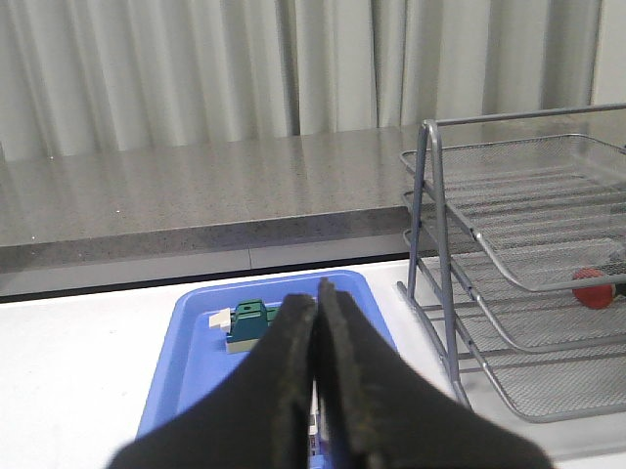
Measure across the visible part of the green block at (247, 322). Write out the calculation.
Actual span ~ 5.6 cm
Endpoints: (235, 342), (261, 302)
Apparent span = sqrt((261 - 235)**2 + (342 - 302)**2) = 48 px
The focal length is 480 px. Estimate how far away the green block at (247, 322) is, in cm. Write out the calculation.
Depth = focal length * actual span / apparent span = 480 * 5.6 / 48 = 56.0 cm
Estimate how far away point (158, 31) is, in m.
1.141
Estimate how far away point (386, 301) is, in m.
0.673
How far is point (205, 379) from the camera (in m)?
0.542
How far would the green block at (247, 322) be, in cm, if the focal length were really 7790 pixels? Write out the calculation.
Depth = focal length * actual span / apparent span = 7790 * 5.6 / 48 = 908.8 cm
